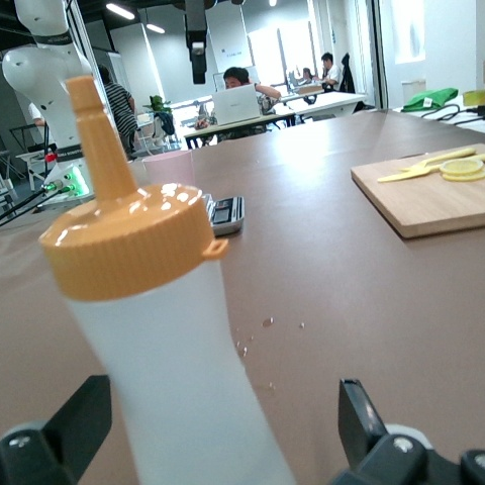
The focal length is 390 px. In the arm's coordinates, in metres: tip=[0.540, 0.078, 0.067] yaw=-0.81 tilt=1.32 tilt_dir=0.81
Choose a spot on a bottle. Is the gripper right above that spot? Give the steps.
Bottle: pixel (133, 255)
Where the gripper would land: below the image
Offset right in the image ≈ -0.004 m
Offset up in the image ≈ -0.035 m, after correcting for the viewing angle (in raw pixels, the point is above the landing spot)
Image right, in the arm's axes = (cos(yaw), sin(yaw)) = (cos(-0.81), sin(-0.81)) = (0.689, -0.724)
Image up, in the arm's axes = (-sin(yaw), cos(yaw)) = (0.724, 0.689)
Move = offset right * image right + offset up * image up = -0.004 * (0.689, -0.724) + (-0.035) * (0.724, 0.689) = (-0.028, -0.021) m
Goal = tip + move = (0.540, 0.078) + (-0.028, -0.021) = (0.512, 0.057) m
Distance to move = sqrt((-0.028)^2 + (-0.021)^2) = 0.035 m
Lined up (within 0.02 m)? 0.035 >= 0.02, so no
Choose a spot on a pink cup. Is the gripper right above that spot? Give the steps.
Pink cup: pixel (172, 167)
Where the gripper would land: below the image
Offset right in the image ≈ -0.096 m
Offset up in the image ≈ 0.438 m
Image right, in the arm's axes = (cos(yaw), sin(yaw)) = (cos(-0.81), sin(-0.81)) = (0.689, -0.724)
Image up, in the arm's axes = (-sin(yaw), cos(yaw)) = (0.724, 0.689)
Move = offset right * image right + offset up * image up = -0.096 * (0.689, -0.724) + 0.438 * (0.724, 0.689) = (0.251, 0.371) m
Goal = tip + move = (0.540, 0.078) + (0.251, 0.371) = (0.791, 0.449) m
Distance to move = sqrt(0.251^2 + 0.371^2) = 0.448 m
Lined up (within 0.02 m)? 0.448 >= 0.02, so no
